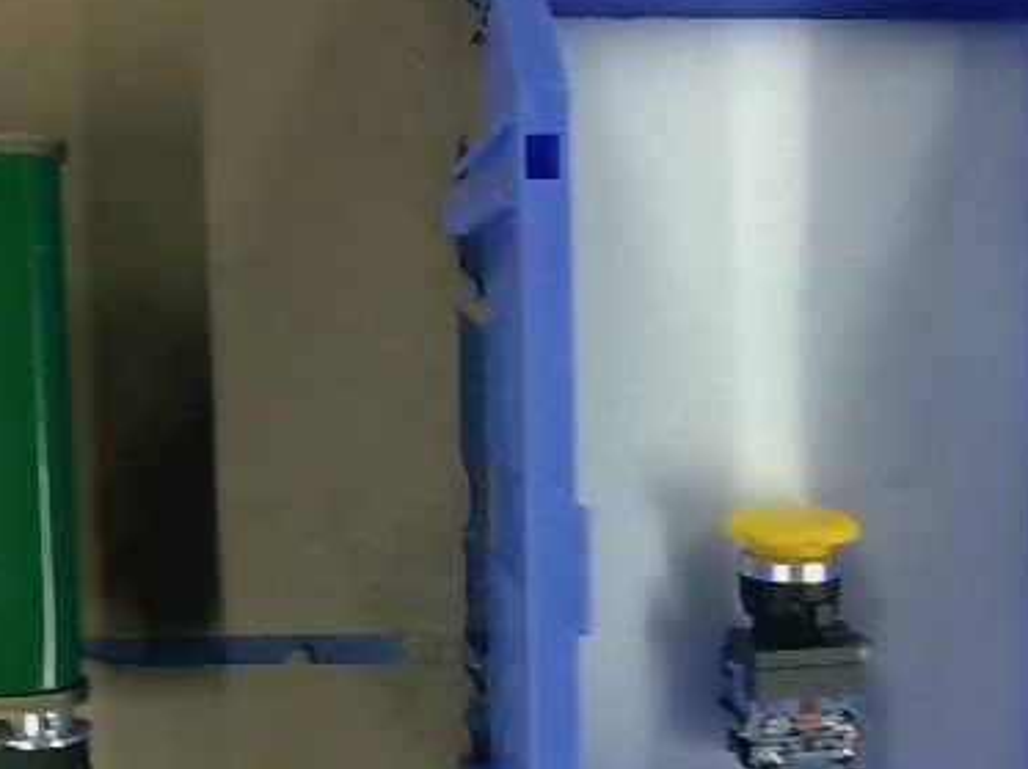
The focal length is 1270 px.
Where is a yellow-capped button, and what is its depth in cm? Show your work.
Location: (786, 533)
Endpoints: (726, 533), (858, 533)
Size in pixels = 858 - 726 = 132 px
Physical size ≈ 3.8 cm
Depth = focal length · physical size / size in pixels = 1270 · 3.8 / 132 = 36.6 cm
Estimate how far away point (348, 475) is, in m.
0.42
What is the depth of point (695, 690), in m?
0.41
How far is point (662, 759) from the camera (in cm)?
40.5
